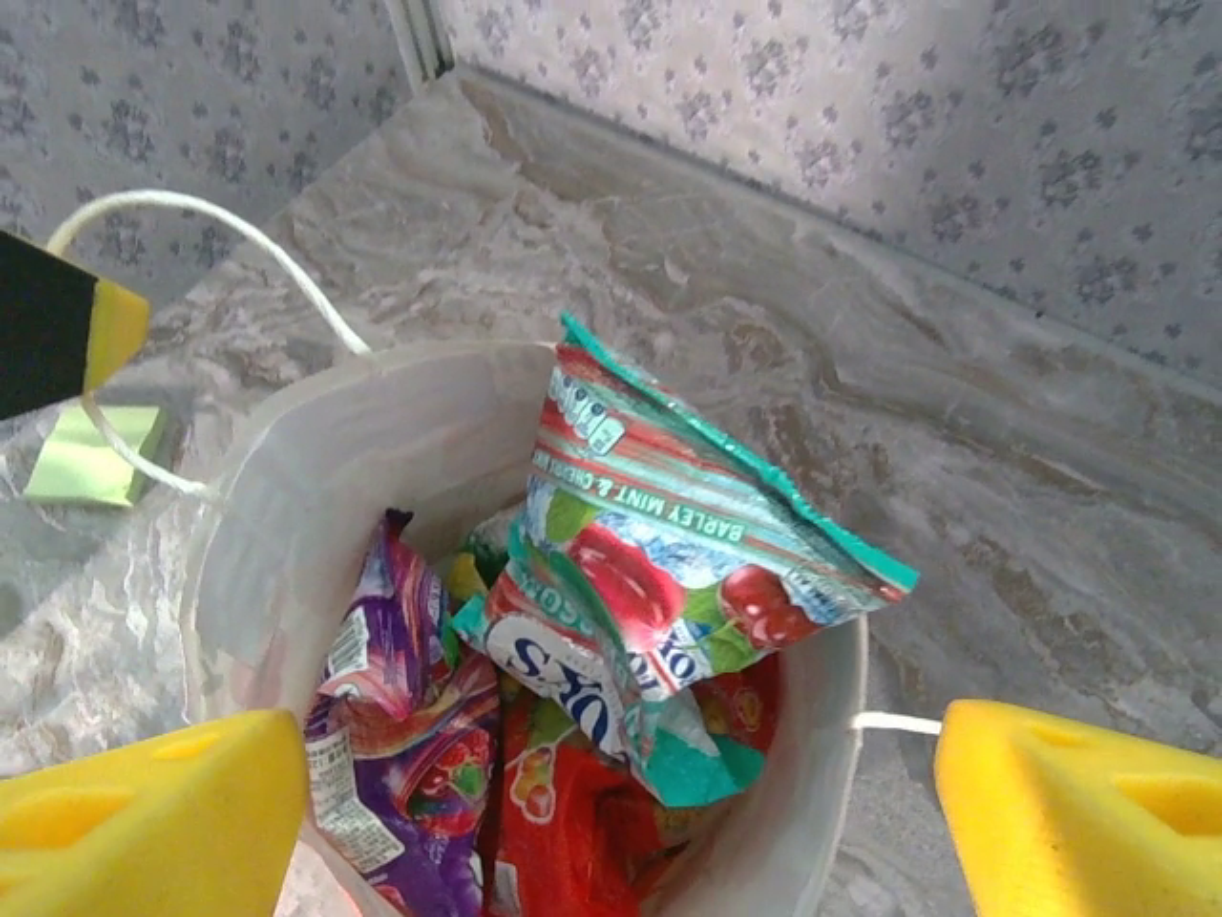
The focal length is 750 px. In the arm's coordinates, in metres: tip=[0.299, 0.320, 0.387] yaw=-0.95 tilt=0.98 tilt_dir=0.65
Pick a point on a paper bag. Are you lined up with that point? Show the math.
Paper bag: at (287, 516)
Spot straight below the gripper: (654, 851)
Error right in the picture ≈ -0.129 m
Error up in the picture ≈ 0.107 m
Picture right, in the arm's axes = (cos(yaw), sin(yaw)) = (cos(-0.95), sin(-0.95)) = (0.582, -0.813)
Picture up, in the arm's axes = (-sin(yaw), cos(yaw)) = (0.813, 0.582)
Move = error right × picture right + error up × picture up = -0.129 × (0.582, -0.813) + 0.107 × (0.813, 0.582) = (0.012, 0.167) m
Target = tip + move = (0.299, 0.320) + (0.012, 0.167) = (0.311, 0.487) m
Distance to move = √(0.012² + 0.167²) = 0.167 m
Lined up (within 0.02 m)? 0.167 ≥ 0.02, so no
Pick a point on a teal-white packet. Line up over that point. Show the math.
Teal-white packet: at (669, 553)
Spot straight below the gripper: (654, 851)
Error right in the picture ≈ 0.009 m
Error up in the picture ≈ 0.071 m
Picture right, in the arm's axes = (cos(yaw), sin(yaw)) = (cos(-0.95), sin(-0.95)) = (0.582, -0.813)
Picture up, in the arm's axes = (-sin(yaw), cos(yaw)) = (0.813, 0.582)
Move = error right × picture right + error up × picture up = 0.009 × (0.582, -0.813) + 0.071 × (0.813, 0.582) = (0.063, 0.034) m
Target = tip + move = (0.299, 0.320) + (0.063, 0.034) = (0.362, 0.354) m
Distance to move = √(0.063² + 0.034²) = 0.072 m
Already lined up (within 0.02 m)? 0.072 ≥ 0.02, so no
